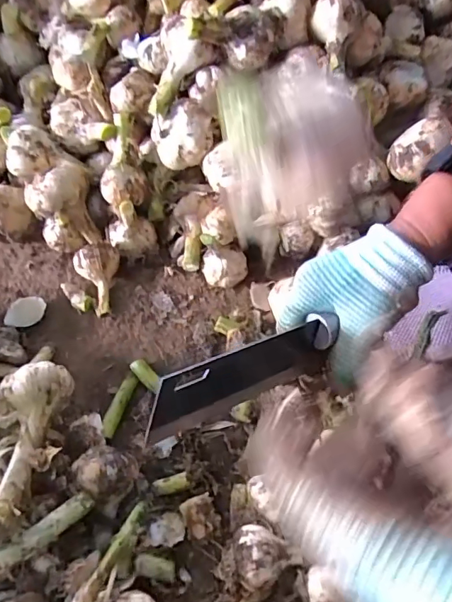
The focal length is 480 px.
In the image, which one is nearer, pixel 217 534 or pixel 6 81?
pixel 217 534

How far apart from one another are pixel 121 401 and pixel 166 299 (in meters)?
0.118

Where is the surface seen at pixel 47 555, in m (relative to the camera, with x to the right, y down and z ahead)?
(-0.130, 0.185, 0.347)

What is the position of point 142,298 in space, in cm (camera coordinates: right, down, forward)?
(-8.9, -0.3, 50.7)

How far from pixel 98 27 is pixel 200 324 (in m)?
0.331

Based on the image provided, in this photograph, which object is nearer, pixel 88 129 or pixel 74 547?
pixel 74 547

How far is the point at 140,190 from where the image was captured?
49.0 cm

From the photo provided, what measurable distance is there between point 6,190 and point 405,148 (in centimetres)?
40.4

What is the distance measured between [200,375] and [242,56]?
1.064 ft

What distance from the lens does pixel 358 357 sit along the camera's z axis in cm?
31.6

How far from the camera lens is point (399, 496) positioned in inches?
5.24

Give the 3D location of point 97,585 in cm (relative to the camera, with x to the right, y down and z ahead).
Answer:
(-8.7, 19.1, 32.1)

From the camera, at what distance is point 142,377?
0.459m

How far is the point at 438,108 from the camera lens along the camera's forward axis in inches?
19.29

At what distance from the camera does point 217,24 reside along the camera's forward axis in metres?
0.415

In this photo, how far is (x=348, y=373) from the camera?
31.7cm

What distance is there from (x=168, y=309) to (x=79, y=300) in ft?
0.303

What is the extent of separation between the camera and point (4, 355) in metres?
0.451

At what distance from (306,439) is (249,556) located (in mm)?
230

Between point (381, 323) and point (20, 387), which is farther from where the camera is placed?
point (20, 387)

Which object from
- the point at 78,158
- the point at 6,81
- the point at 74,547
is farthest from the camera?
the point at 6,81

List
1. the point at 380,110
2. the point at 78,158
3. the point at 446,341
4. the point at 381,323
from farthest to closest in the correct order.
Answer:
the point at 78,158, the point at 380,110, the point at 446,341, the point at 381,323

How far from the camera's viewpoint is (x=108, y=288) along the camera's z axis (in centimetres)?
50.4
